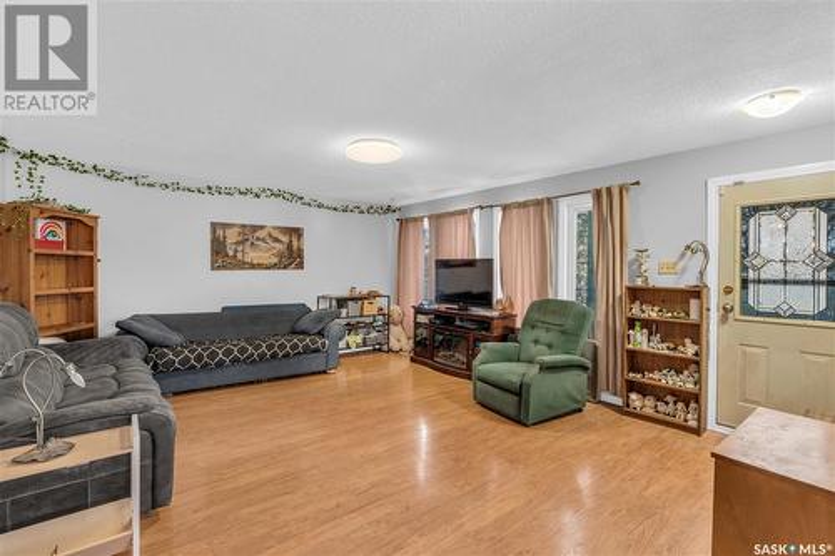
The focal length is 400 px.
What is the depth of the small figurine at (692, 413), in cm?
336.0
